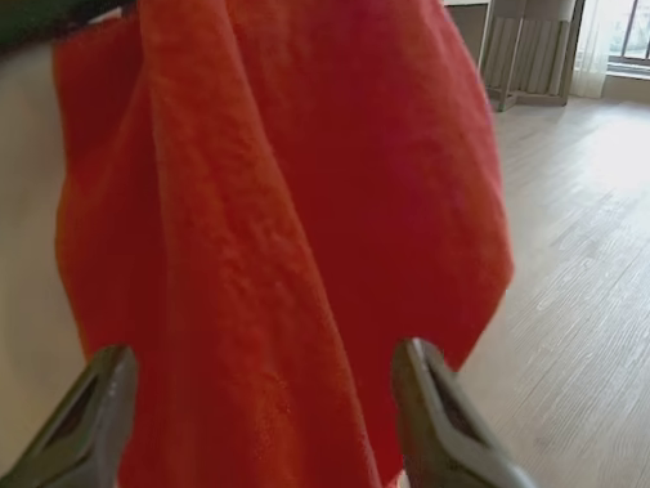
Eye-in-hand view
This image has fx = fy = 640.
<question>Order the point at (530, 115) and the point at (524, 303) by distance to the camera: which is closest?
A: the point at (530, 115)
B: the point at (524, 303)</question>
<answer>B</answer>
<question>depth of the point at (599, 182)
A: 0.49 metres
B: 4.37 metres
C: 1.02 metres
D: 2.11 metres</question>
<answer>D</answer>
<question>I'm checking: the point at (630, 380) further than 0.6 metres from the camera?
A: Yes
B: No</question>
<answer>A</answer>
<question>What's the range from the camera to the point at (539, 399)?
A: 1.02 metres
B: 9.03 metres
C: 2.11 metres
D: 4.37 metres</question>
<answer>A</answer>
<question>Compare the point at (630, 362) with the point at (500, 22): which one is closer to the camera?
A: the point at (500, 22)
B: the point at (630, 362)</question>
<answer>B</answer>
<question>The point at (599, 182) is how far from the point at (500, 22)?
A: 0.92 metres
B: 1.45 metres
C: 2.27 metres
D: 3.56 metres</question>
<answer>B</answer>
